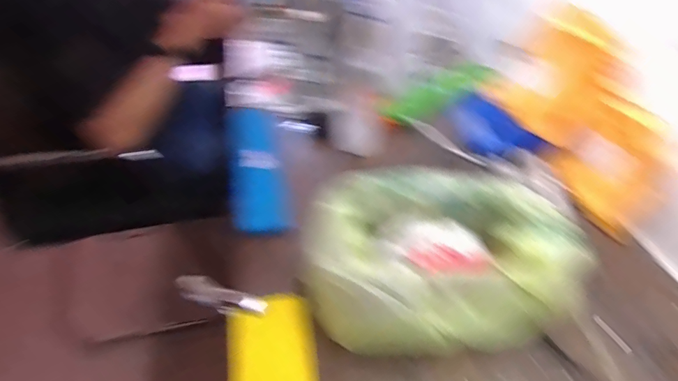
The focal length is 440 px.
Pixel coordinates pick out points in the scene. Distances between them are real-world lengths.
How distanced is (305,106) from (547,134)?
0.471m

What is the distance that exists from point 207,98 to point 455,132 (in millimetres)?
808

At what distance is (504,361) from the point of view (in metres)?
0.506

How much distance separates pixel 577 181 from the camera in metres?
0.721

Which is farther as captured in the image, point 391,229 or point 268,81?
point 268,81

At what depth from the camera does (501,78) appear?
0.860 metres

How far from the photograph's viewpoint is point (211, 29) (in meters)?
1.095

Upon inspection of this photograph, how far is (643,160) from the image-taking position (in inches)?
26.43

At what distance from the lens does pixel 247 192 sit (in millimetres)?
818

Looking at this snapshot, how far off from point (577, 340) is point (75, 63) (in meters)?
1.157

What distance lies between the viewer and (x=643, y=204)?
67.8 centimetres

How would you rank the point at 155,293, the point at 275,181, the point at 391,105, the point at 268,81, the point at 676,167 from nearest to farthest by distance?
the point at 676,167, the point at 275,181, the point at 391,105, the point at 268,81, the point at 155,293

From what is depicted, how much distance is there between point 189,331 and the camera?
52.51 inches

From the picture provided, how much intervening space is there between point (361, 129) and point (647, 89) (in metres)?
0.474

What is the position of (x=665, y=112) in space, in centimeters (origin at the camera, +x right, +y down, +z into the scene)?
(47.6, -11.3, 64.9)

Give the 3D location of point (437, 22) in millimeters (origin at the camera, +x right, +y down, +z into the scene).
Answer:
(273, -467, 1238)

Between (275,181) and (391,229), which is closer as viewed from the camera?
(391,229)

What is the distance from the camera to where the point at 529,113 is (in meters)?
0.761

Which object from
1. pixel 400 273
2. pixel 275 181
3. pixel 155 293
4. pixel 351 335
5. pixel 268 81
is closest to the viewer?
pixel 400 273

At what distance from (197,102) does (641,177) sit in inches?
44.99

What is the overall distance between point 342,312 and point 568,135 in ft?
1.537

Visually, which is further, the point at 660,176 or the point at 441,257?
the point at 660,176

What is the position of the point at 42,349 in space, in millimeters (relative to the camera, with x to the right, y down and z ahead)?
(-1274, 681, 1909)
